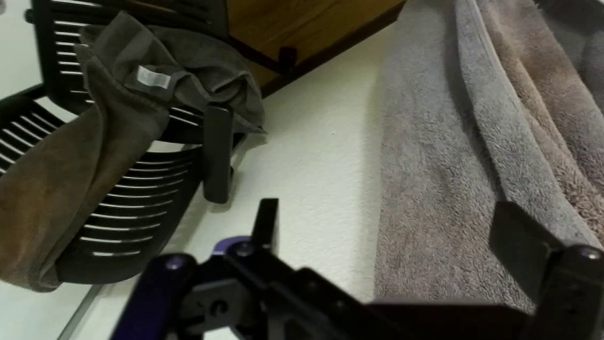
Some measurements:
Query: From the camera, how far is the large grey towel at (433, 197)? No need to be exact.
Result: 36 cm.
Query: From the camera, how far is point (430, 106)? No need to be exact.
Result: 43 cm.
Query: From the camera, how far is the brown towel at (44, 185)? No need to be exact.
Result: 79 cm.
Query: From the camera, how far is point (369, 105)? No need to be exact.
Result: 86 cm.
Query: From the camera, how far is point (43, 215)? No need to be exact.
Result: 76 cm.
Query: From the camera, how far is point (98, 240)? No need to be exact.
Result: 79 cm.
